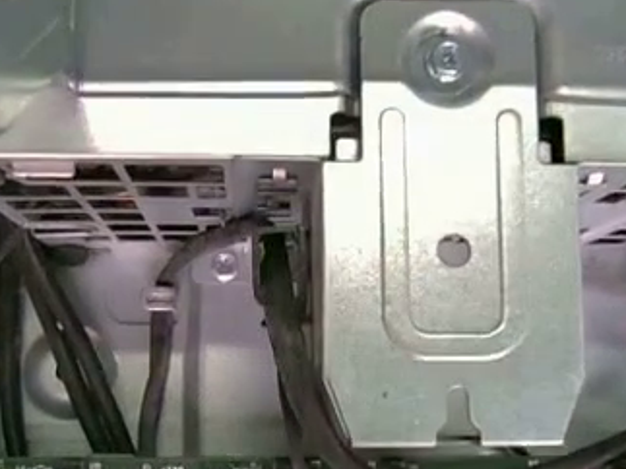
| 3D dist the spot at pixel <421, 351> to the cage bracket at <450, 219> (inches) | 1.0 |
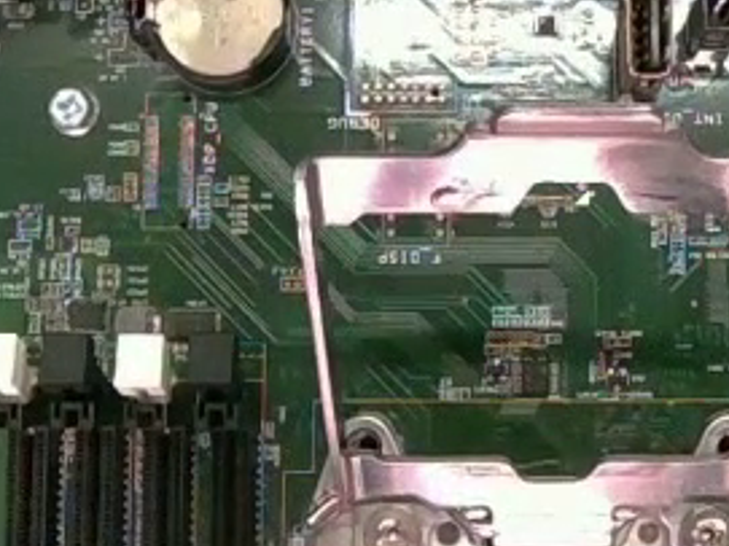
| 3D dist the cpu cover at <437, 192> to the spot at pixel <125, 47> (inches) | 2.2 |
